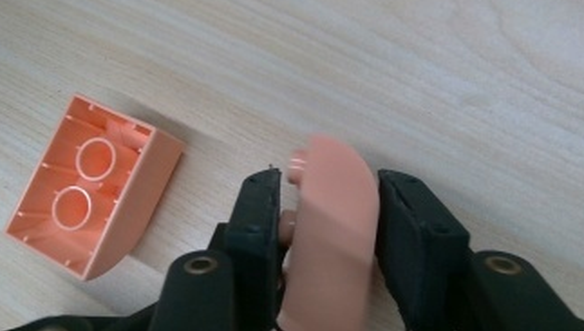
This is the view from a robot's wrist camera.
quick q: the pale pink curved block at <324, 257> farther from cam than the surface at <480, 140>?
no

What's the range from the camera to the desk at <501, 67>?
12.4 centimeters

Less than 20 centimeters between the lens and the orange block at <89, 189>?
yes

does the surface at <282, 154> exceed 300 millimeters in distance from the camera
no

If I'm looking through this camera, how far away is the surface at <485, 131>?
12.1 centimeters

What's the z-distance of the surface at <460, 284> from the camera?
7.1 centimeters

